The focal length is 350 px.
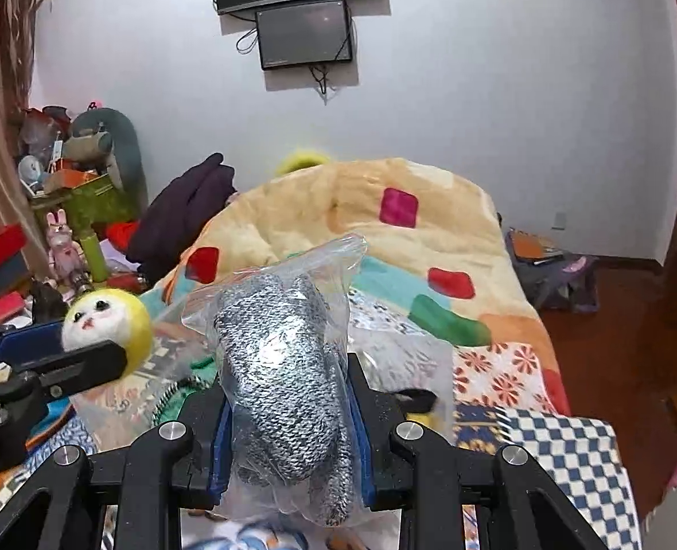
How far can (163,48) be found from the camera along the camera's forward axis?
1321mm

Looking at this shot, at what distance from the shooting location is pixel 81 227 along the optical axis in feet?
4.295

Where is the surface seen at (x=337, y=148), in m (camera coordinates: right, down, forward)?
(0.007, -0.569, 1.539)

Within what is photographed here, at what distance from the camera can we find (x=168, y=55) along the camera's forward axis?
1342mm

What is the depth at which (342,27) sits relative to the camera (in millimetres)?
1191

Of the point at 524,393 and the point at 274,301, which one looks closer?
the point at 274,301

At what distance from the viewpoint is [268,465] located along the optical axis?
82 millimetres

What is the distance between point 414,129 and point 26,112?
2133 mm

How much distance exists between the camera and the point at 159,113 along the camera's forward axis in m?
1.498

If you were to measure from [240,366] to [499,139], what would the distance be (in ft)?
5.440

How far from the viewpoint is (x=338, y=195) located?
792 millimetres

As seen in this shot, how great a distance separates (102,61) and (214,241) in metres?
1.555

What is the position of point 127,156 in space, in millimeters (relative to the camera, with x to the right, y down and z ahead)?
(-1043, -613, 1490)

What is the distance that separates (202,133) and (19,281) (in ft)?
3.582

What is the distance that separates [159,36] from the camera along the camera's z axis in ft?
4.225

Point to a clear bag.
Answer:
(291, 358)

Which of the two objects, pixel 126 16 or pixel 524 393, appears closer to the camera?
pixel 524 393

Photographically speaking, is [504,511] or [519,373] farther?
[519,373]
